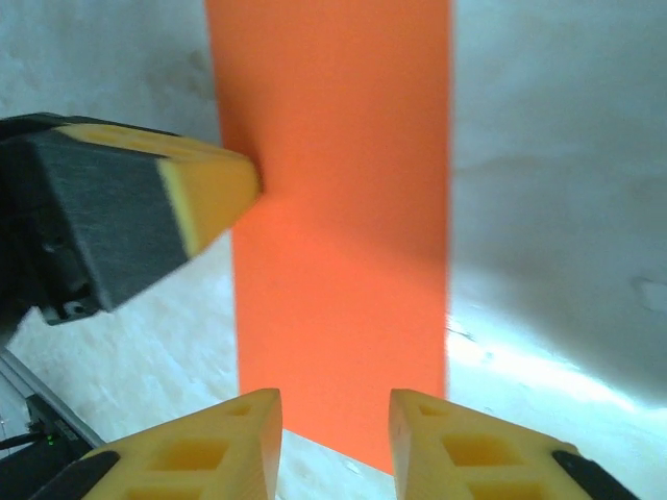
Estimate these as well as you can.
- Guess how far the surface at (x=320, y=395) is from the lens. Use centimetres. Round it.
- about 17 cm
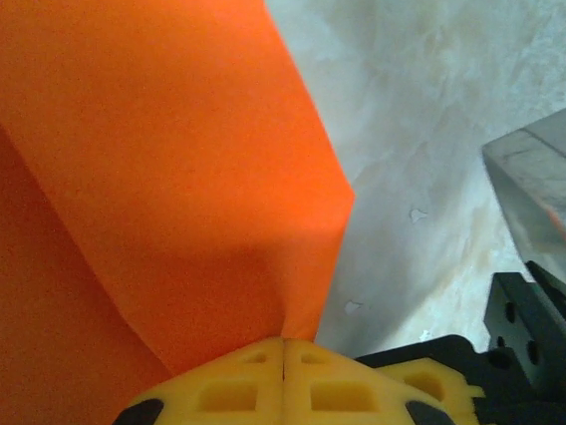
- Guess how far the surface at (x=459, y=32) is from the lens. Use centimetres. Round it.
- about 16 cm
